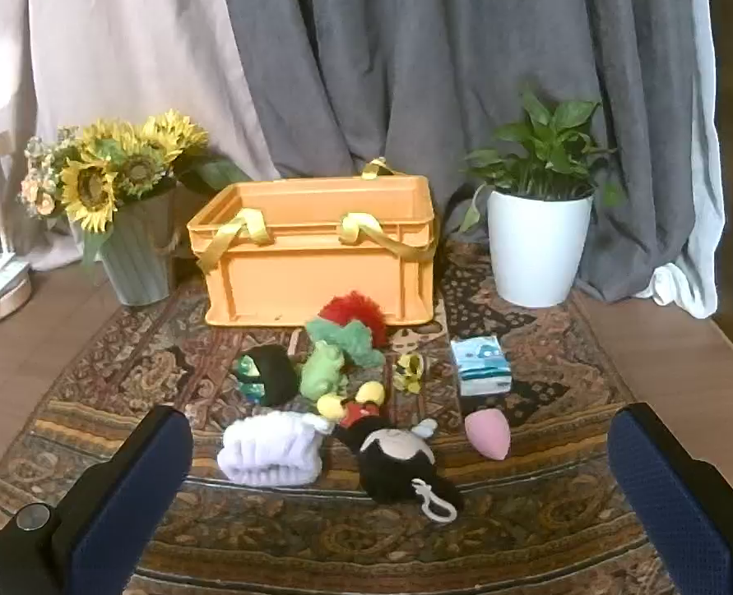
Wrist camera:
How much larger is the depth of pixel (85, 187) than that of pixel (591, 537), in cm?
22.7
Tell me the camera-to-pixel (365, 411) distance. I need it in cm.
43.6
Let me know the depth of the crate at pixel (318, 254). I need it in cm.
58.5
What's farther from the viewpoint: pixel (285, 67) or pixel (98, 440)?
pixel (285, 67)
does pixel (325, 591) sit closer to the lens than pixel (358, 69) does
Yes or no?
yes
